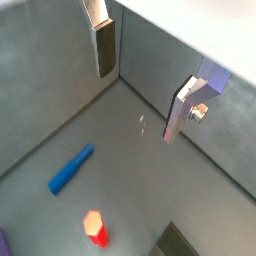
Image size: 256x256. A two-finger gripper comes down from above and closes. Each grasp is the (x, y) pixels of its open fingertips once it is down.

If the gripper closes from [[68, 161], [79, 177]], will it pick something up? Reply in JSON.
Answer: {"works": true}

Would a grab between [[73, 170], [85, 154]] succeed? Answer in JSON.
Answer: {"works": false, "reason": "too_narrow"}

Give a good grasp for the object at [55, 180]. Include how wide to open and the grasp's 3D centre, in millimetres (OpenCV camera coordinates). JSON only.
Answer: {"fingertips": [[61, 163], [81, 179]], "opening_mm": 53, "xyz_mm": [-108, 64, 315]}

